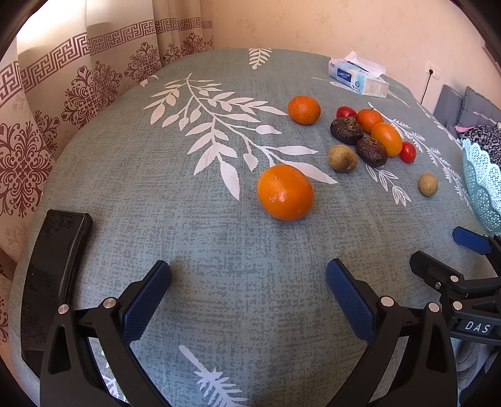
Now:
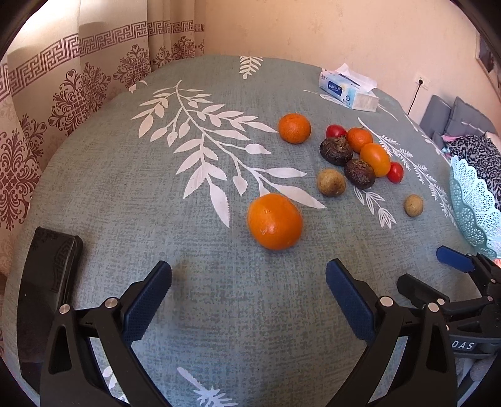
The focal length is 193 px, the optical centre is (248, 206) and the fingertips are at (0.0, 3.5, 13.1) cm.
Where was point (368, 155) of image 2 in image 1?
[379, 134]
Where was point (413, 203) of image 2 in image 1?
[427, 181]
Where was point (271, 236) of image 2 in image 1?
[281, 204]
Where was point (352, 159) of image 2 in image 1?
[363, 138]
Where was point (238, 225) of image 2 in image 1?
[248, 198]
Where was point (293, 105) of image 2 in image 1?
[303, 91]
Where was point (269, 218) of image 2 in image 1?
[279, 184]
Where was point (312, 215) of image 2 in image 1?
[324, 190]
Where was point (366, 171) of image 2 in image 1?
[377, 148]
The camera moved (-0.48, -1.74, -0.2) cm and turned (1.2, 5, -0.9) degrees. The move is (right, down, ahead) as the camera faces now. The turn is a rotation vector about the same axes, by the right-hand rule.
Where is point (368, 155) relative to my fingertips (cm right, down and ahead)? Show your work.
Same point in image 1: (379, 134)
Lens distortion: too large to triangulate
Depth ≈ 18.9 cm
Right of the camera ≈ 14.1 cm
Down from the camera ≈ -6.0 cm
Offset = (right, down, depth) - fingertips = (14.1, -6.0, 18.9) - (0.0, 3.5, 13.1) = (14.1, -9.5, 5.8) cm
Would closing now pinch that exact spot? no
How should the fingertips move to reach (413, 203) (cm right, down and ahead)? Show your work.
Same point in image 1: (427, 181)
Lens distortion: too large to triangulate
Depth ≈ 15.6 cm
Right of the camera ≈ 18.4 cm
Down from the camera ≈ -0.4 cm
Offset = (right, down, depth) - fingertips = (18.4, -0.4, 15.6) - (0.0, 3.5, 13.1) = (18.4, -3.9, 2.5) cm
Would closing now pinch that exact spot? no
